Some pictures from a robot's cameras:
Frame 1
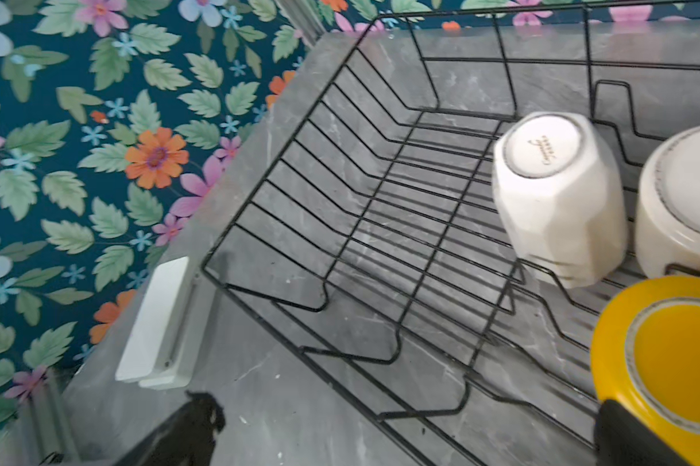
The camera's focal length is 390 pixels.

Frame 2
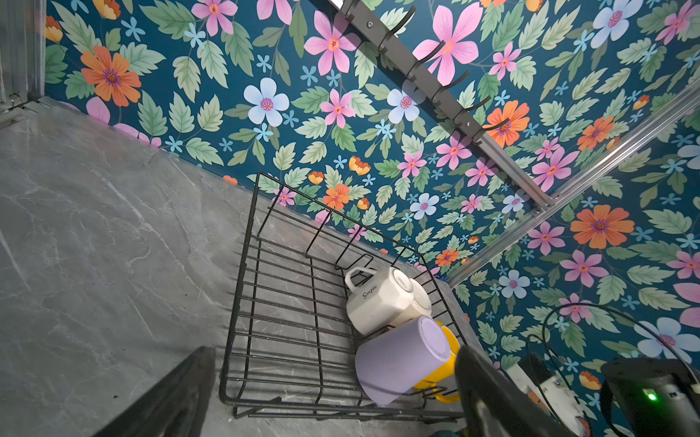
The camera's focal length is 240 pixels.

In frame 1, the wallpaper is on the left.
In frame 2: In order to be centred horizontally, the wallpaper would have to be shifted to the left.
